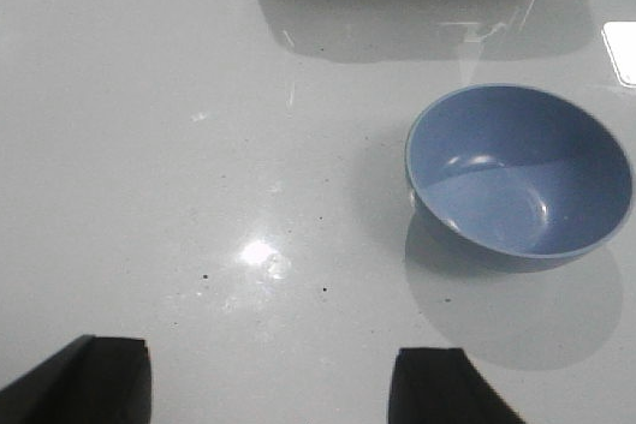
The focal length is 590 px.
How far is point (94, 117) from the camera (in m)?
0.461
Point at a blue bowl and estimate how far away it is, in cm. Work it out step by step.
Location: (522, 183)
Edge pixels: (417, 207), (616, 143)
Apparent size = √((616 - 417)² + (207 - 143)²) = 209 px
True size ≈ 13.5 cm
Distance from the camera = focal length × true size / apparent size = 590 × 13.5 / 209 = 38.1 cm
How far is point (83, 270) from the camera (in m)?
0.389
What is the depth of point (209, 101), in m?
0.467
